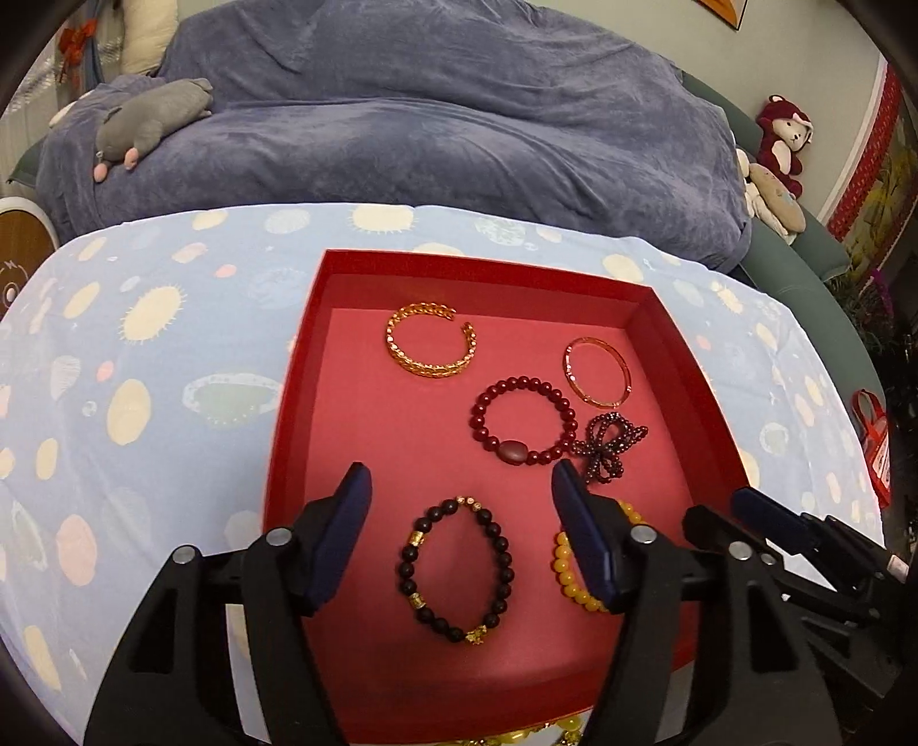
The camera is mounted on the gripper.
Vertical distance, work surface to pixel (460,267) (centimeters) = 4.1
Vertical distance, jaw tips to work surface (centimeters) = 4.8
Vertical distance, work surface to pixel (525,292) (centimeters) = 2.6
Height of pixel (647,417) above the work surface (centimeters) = 0.0
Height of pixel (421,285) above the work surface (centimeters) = 2.5
